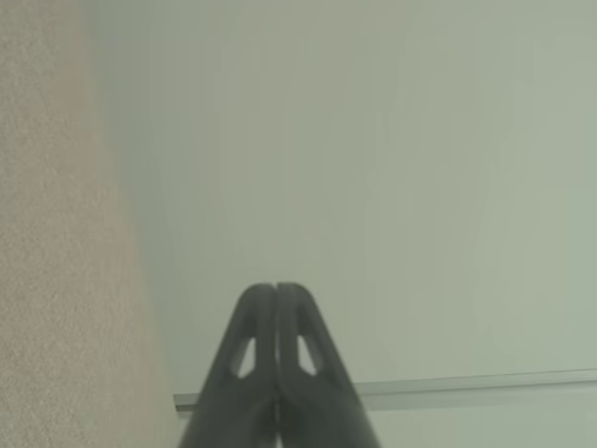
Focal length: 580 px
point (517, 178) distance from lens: 0.82 m.
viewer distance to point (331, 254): 0.87 m.
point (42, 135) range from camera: 0.31 m.
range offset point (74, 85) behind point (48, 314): 0.08 m.
